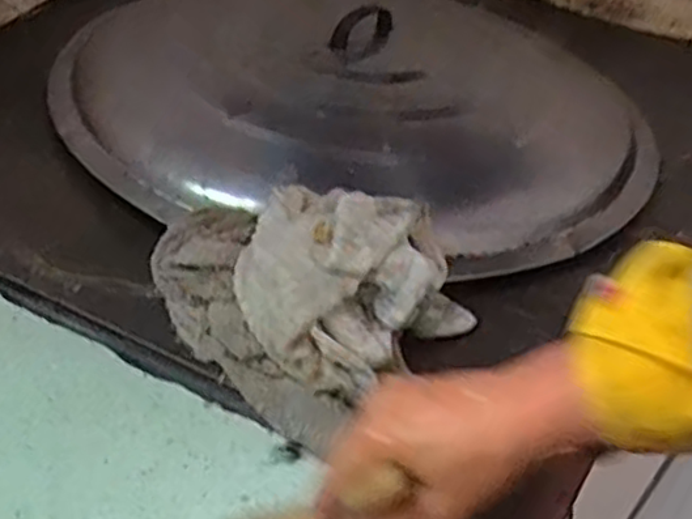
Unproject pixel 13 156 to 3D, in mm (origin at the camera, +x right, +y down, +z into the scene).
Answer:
(-356, -111, 834)

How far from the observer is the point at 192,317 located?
0.664m

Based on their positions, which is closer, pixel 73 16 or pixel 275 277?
pixel 275 277

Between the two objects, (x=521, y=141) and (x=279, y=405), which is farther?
(x=521, y=141)

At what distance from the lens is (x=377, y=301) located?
666 mm

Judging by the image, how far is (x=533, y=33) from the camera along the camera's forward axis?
1182 mm

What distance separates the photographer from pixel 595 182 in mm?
869

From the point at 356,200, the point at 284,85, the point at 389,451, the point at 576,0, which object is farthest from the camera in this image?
the point at 576,0

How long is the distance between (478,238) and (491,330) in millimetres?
99

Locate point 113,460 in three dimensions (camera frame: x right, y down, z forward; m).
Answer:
(-0.174, 0.151, 0.588)

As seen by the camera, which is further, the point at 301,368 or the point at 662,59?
the point at 662,59

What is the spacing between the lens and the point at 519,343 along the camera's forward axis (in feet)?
2.375

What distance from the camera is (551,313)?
751 mm

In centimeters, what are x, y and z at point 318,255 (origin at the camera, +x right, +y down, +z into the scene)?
(-2.2, -0.3, 64.3)

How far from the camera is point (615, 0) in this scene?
1319mm

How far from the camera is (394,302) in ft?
2.159

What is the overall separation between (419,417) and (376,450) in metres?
0.027

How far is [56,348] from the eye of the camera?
0.661 meters

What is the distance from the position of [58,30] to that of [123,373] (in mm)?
734

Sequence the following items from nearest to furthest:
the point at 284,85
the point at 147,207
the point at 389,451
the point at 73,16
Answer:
the point at 389,451 < the point at 147,207 < the point at 284,85 < the point at 73,16

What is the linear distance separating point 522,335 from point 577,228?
0.149 metres

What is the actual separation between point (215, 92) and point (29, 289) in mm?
303

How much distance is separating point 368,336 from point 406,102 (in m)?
0.349
